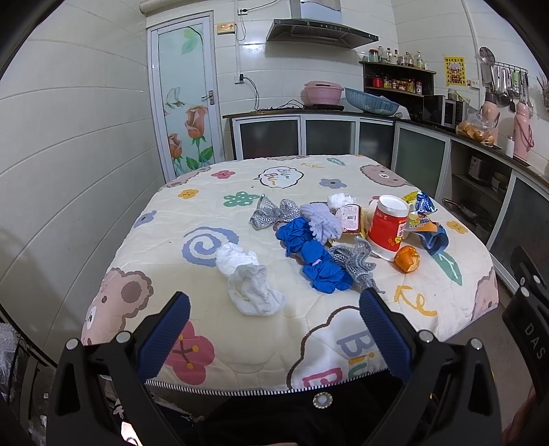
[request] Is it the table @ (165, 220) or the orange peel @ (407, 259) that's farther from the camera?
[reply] table
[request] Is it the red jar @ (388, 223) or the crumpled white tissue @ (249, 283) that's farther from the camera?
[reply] red jar
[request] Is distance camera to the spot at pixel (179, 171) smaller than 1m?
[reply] no
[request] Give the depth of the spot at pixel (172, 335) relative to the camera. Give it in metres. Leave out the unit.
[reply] 0.083
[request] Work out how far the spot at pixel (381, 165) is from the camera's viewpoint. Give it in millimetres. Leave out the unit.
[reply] 773
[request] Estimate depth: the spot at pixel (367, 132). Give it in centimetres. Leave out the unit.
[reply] 151.4
